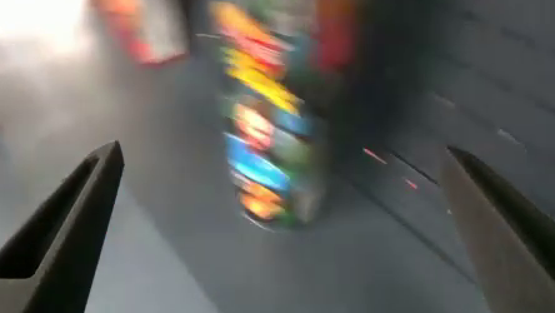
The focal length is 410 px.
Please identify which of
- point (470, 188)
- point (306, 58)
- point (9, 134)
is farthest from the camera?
point (9, 134)

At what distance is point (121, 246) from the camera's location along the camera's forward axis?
321mm

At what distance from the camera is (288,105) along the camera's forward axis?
0.239 metres

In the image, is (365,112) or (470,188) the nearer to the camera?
(470,188)

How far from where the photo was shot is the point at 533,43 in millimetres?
245

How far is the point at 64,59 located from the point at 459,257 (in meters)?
0.475

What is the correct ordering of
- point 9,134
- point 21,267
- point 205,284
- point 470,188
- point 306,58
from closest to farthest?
point 21,267 < point 470,188 < point 306,58 < point 205,284 < point 9,134

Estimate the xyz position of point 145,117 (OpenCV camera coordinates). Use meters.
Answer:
(-0.138, -0.041, 0.420)

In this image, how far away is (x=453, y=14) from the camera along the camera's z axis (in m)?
0.269

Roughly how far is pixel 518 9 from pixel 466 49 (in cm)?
3.8

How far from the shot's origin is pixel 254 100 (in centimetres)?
25.2

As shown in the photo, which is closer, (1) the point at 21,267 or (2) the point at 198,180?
(1) the point at 21,267

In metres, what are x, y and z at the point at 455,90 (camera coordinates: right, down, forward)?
(0.123, -0.046, 0.293)

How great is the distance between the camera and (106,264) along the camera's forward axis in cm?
31.0

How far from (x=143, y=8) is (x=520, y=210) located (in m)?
0.406

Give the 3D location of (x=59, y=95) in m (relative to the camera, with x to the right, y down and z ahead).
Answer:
(-0.242, -0.067, 0.439)

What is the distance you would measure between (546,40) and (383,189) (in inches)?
6.37

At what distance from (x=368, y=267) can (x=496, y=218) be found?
0.773 feet

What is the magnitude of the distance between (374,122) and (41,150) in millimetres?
312

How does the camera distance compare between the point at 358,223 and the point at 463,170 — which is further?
the point at 358,223

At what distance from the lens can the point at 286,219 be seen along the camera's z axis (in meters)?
0.327

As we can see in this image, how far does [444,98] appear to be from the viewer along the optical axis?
0.301 m

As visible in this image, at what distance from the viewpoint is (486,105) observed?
0.927 ft
